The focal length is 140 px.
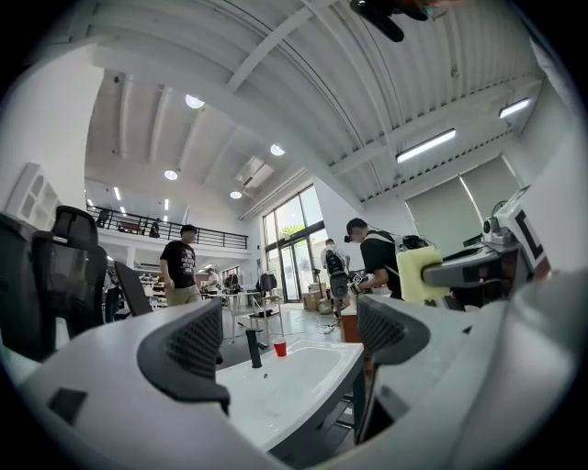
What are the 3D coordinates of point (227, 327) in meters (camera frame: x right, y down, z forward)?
(-1.422, 2.095, 2.551)

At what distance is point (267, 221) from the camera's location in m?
7.123

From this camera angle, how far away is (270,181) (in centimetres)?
616.1

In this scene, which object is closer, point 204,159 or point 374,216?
point 374,216

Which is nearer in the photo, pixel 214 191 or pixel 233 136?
pixel 233 136

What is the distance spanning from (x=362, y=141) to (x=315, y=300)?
12.615 feet

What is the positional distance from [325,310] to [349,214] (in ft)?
9.186

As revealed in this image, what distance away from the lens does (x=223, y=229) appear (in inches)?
259.57

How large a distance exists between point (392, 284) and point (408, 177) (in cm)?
353.7

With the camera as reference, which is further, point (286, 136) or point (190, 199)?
point (190, 199)

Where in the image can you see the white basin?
(286,390)

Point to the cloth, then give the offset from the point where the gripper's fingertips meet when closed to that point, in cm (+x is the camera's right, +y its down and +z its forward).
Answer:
(418, 274), offset (16.0, 0.3, 3.2)

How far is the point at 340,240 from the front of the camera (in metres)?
4.091

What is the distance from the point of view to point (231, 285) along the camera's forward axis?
236.2 cm

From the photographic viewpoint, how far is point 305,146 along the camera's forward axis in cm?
172.8

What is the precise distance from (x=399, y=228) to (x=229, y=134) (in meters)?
6.171

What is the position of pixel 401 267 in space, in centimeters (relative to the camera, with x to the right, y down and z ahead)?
(15.1, 4.8, 16.0)

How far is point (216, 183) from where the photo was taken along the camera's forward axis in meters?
5.964

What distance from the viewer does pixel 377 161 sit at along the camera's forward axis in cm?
226.0
